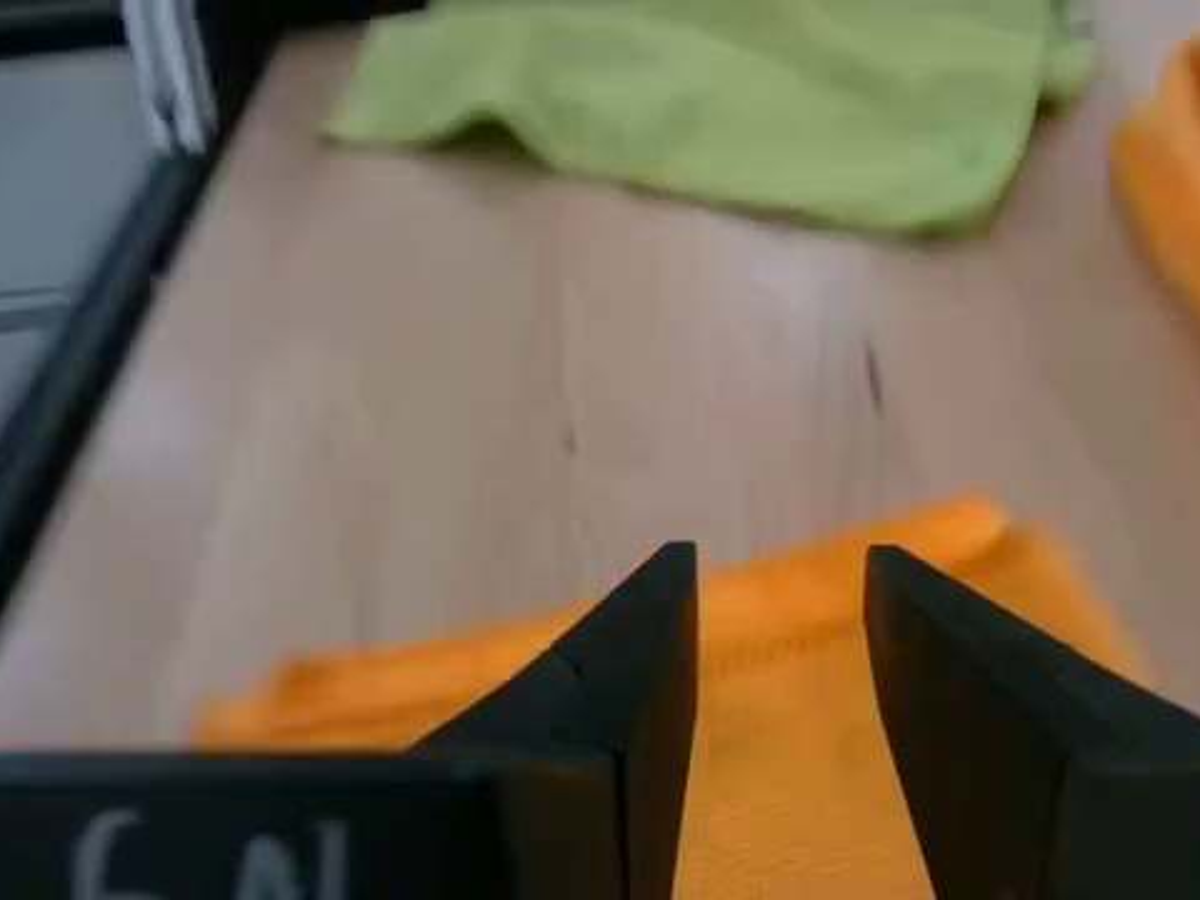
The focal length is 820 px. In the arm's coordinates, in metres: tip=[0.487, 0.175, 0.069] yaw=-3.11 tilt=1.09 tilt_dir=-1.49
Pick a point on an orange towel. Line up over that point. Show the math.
Orange towel: at (796, 821)
Spot straight below the gripper: (789, 787)
Gap right in the image ≈ 0.001 m
Gap up in the image ≈ -0.006 m
Image right, in the arm's axes = (cos(yaw), sin(yaw)) = (cos(-3.11), sin(-3.11)) = (-1.000, -0.032)
Image up, in the arm's axes = (-sin(yaw), cos(yaw)) = (0.032, -1.000)
Move = gap right × image right + gap up × image up = 0.001 × (-1.000, -0.032) + (-0.006) × (0.032, -1.000) = (-0.001, 0.006) m
New position = tip + move = (0.487, 0.175) + (-0.001, 0.006) = (0.486, 0.181) m
Distance to move = √((-0.001)² + 0.006²) = 0.006 m
Lined up before the move (within 0.02 m)? 0.006 < 0.02, so yes
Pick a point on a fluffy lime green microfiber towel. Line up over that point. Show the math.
Fluffy lime green microfiber towel: at (841, 111)
Spot straight below the gripper: (789, 787)
Gap right in the image ≈ 0.038 m
Gap up in the image ≈ 0.259 m
Image right, in the arm's axes = (cos(yaw), sin(yaw)) = (cos(-3.11), sin(-3.11)) = (-1.000, -0.032)
Image up, in the arm's axes = (-sin(yaw), cos(yaw)) = (0.032, -1.000)
Move = gap right × image right + gap up × image up = 0.038 × (-1.000, -0.032) + 0.259 × (0.032, -1.000) = (-0.030, -0.260) m
New position = tip + move = (0.487, 0.175) + (-0.030, -0.260) = (0.457, -0.085) m
Distance to move = √((-0.030)² + (-0.260)²) = 0.262 m
Lined up before the move (within 0.02 m)? 0.262 ≥ 0.02, so no
